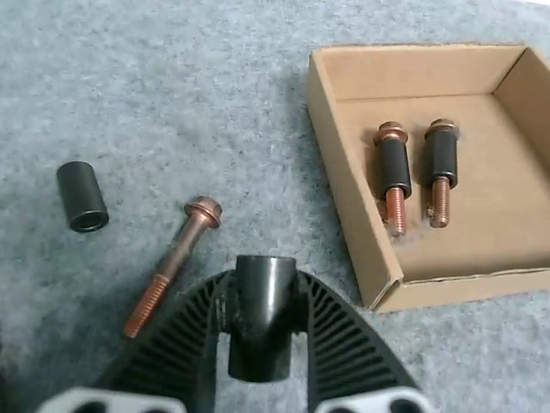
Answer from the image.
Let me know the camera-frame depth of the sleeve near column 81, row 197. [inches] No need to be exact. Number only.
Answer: 7
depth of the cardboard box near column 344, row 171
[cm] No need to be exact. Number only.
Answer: 19
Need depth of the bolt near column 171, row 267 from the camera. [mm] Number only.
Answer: 180
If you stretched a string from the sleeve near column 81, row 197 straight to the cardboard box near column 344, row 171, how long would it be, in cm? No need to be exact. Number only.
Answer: 13
